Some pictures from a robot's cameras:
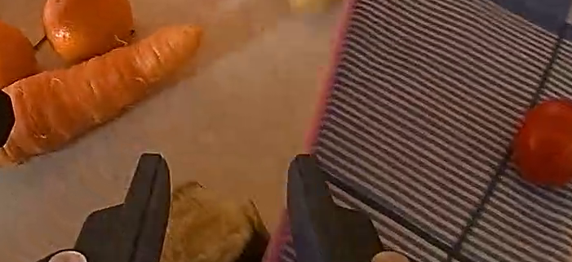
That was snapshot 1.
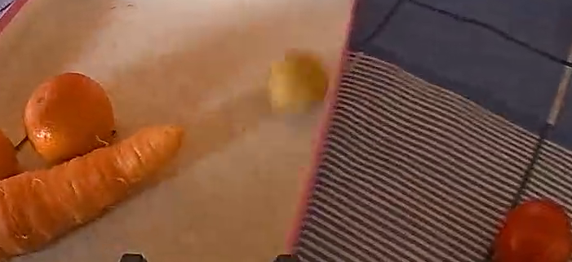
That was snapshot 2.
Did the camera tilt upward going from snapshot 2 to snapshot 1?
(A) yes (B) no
(B) no
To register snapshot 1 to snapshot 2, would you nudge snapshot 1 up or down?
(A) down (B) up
(A) down
